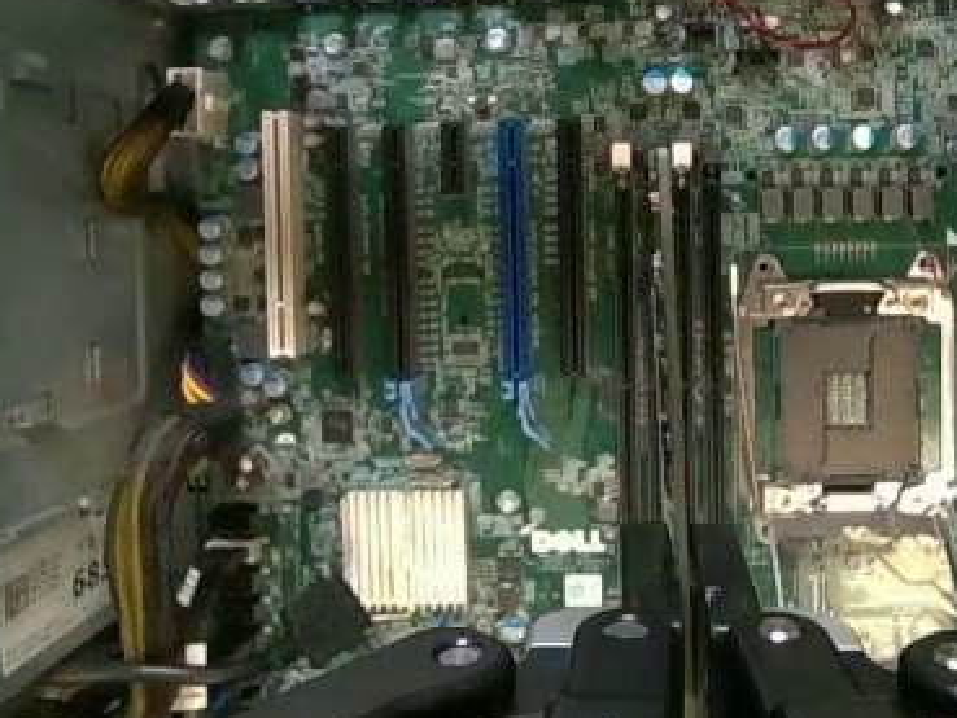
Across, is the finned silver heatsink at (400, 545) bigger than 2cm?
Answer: Yes.
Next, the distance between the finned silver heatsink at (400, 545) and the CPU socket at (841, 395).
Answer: 16.7cm.
